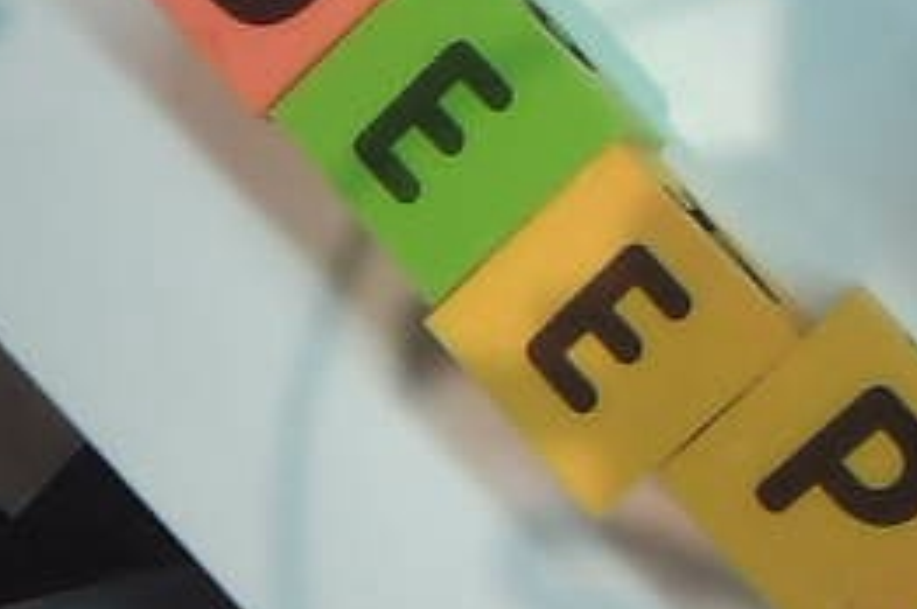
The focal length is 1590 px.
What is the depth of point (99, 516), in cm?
103.8
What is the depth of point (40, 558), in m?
1.044
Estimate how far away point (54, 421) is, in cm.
120.3
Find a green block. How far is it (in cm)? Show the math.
Pixel: (449, 110)
Edge pixels: (355, 209), (559, 34)
Size in pixels = sqrt((559 - 355)^2 + (209 - 34)^2) = 269 px
Physical size: about 5.1 cm
Distance from the camera = focal length * physical size / size in pixels = 1590 * 5.1 / 269 = 30.1 cm
